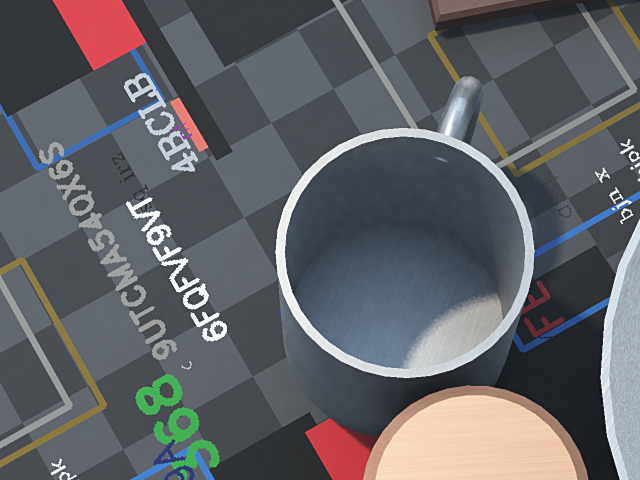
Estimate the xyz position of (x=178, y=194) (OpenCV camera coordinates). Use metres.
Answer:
(-0.054, -0.017, 0.912)

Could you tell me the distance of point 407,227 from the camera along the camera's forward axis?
35.61 inches

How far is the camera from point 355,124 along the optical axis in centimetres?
91.9

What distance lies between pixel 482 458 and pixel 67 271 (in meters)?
0.206

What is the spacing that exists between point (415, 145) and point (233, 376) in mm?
133

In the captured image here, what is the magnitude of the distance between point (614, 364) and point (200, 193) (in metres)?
0.173

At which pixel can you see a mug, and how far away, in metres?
(402, 268), 0.900 metres

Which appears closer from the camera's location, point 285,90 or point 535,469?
point 535,469

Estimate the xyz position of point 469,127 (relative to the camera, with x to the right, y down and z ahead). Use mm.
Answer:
(54, -41, 871)

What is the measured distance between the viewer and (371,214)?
89.1cm

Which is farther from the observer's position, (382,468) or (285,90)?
(285,90)

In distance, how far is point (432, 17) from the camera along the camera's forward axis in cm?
92.7

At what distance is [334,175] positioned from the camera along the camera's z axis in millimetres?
820

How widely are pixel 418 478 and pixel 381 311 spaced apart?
133 millimetres

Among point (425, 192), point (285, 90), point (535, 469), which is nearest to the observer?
point (535, 469)

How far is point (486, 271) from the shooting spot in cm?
90.0

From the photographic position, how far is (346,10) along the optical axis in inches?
36.68

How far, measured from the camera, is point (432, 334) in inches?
35.18
